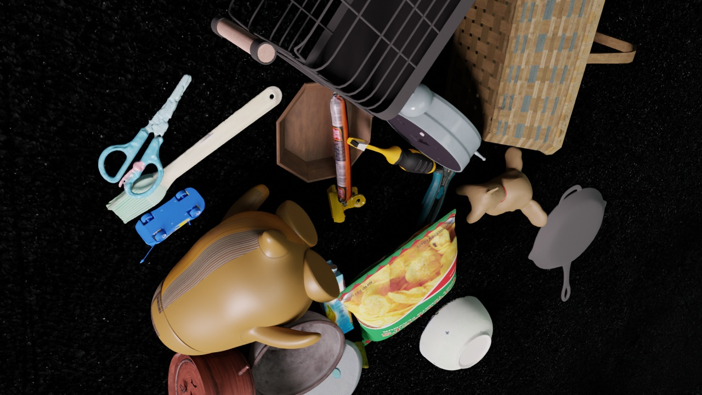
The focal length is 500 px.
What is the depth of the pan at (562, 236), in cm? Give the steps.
Edge pixels: (604, 200), (561, 298)
True size across the view ≈ 22.7 cm
Apparent size = √((604 - 561)² + (298 - 200)²) = 107 px
Depth = focal length · true size / apparent size = 500 · 22.7 / 107 = 106.1 cm
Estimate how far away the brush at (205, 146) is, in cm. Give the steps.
Edge pixels: (117, 216), (278, 88)
True size across the view ≈ 21.9 cm
Apparent size = √((278 - 117)² + (216 - 88)²) = 206 px
Depth = focal length · true size / apparent size = 500 · 21.9 / 206 = 53.2 cm
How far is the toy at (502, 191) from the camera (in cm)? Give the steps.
Edge pixels: (509, 147), (541, 227)
True size across the view ≈ 13.3 cm
Apparent size = √((541 - 509)² + (227 - 147)²) = 86 px
Depth = focal length · true size / apparent size = 500 · 13.3 / 86 = 77.3 cm
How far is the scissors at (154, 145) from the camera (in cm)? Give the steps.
Edge pixels: (98, 168), (191, 80)
True size across the view ≈ 12.7 cm
Apparent size = √((191 - 98)² + (168 - 80)²) = 128 px
Depth = focal length · true size / apparent size = 500 · 12.7 / 128 = 49.6 cm
